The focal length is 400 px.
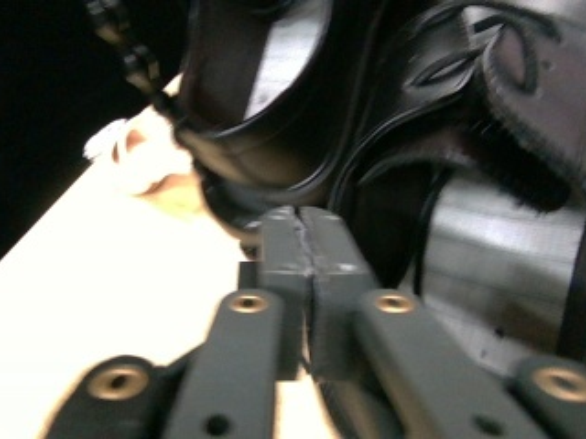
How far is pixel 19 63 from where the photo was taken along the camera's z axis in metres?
0.861

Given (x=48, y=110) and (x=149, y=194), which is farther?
(x=48, y=110)

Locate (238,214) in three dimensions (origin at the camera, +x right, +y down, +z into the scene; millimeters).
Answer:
(-36, -3, 259)

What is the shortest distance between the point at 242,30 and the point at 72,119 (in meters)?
0.947

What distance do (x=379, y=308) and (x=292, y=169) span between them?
0.138 metres

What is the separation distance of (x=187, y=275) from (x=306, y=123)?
0.771 feet

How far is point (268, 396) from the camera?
51 mm

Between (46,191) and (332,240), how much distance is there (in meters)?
1.135

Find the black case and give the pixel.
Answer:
(464, 138)

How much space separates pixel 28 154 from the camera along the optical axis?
37.21 inches

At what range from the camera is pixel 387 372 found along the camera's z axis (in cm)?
6.1

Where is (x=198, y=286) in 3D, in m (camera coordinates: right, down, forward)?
(-0.087, 0.062, 0.362)

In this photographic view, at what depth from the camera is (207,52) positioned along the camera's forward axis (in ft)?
0.696

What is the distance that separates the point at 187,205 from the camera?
42.0cm

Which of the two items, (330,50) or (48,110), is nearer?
(330,50)

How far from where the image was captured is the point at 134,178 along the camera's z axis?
439 millimetres

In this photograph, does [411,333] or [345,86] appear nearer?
[411,333]

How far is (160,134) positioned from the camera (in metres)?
0.443
